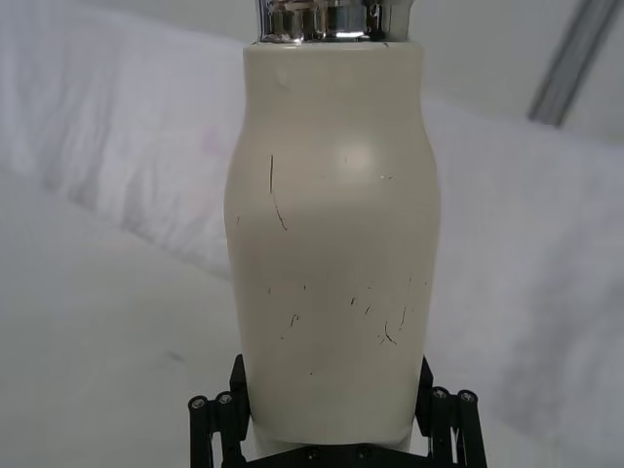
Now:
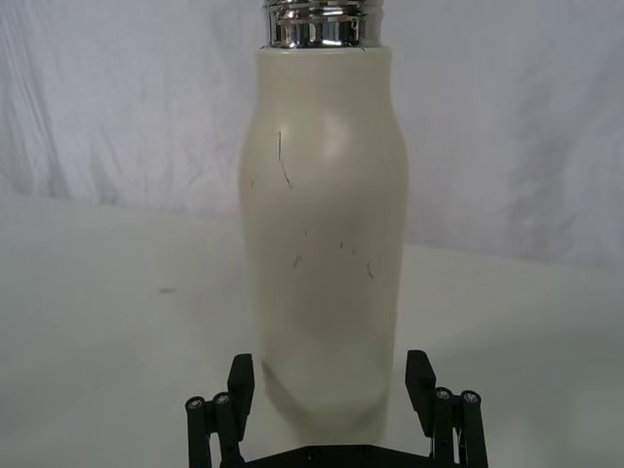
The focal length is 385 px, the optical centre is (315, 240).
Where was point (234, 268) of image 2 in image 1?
[239, 347]
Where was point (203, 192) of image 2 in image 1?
[225, 250]
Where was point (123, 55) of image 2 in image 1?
[200, 109]
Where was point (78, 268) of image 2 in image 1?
[90, 298]
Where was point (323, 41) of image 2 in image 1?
moved
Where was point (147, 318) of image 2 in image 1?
[148, 381]
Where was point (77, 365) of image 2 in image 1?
[70, 418]
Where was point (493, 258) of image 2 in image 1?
[483, 414]
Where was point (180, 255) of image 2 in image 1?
[191, 315]
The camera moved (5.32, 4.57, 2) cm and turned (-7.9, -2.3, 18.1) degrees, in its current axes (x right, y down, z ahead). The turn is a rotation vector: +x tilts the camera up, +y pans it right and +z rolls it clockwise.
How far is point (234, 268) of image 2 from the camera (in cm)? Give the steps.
Match in image 1: (239, 347)
Lens distortion: small
With the camera's turn undone = (239, 347) rotated by (7.9, 2.3, -18.1) degrees = (284, 307)
Parallax in x = 284 - 234 = 50 px
Pixels from centre = 284 - 315 = -31 px
Depth = (focal length * move right - pixels from centre * move ahead) / parallax = (385 * 5.32 - (-31) * 2) / 50 = (2048.2 - (-62)) / 50 = 2110.2 / 50 = 42.2 cm
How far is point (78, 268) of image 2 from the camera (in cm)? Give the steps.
Match in image 1: (90, 298)
Lens distortion: small
With the camera's turn undone = (90, 298) rotated by (7.9, 2.3, -18.1) degrees = (134, 306)
Parallax in x = 134 - 78 = 56 px
Pixels from centre = 134 - 315 = -181 px
Depth = (focal length * move right - pixels from centre * move ahead) / parallax = (385 * 5.32 - (-181) * 2) / 56 = (2048.2 - (-362)) / 56 = 2410.2 / 56 = 43.0 cm
